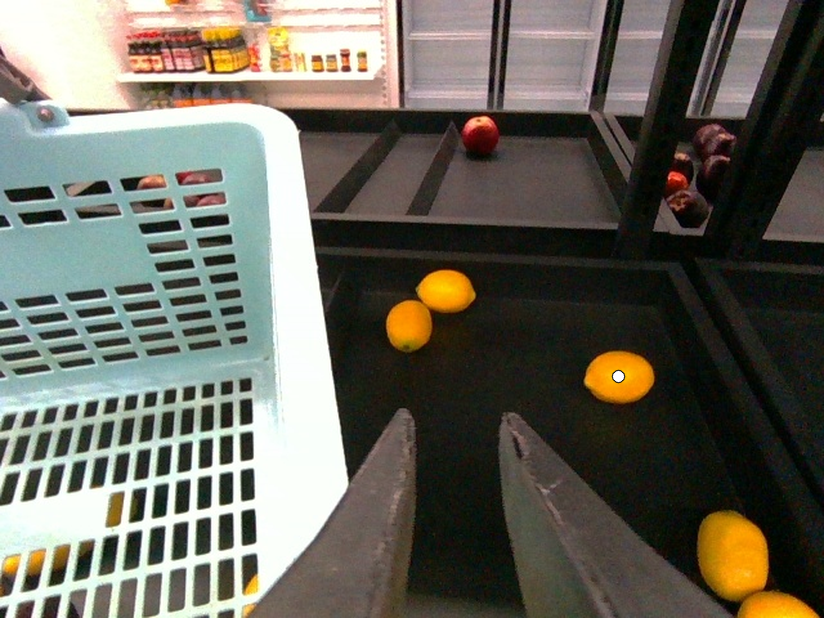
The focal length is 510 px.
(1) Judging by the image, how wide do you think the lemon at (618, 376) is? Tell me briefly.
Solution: Around 3.5 inches, I'd say.
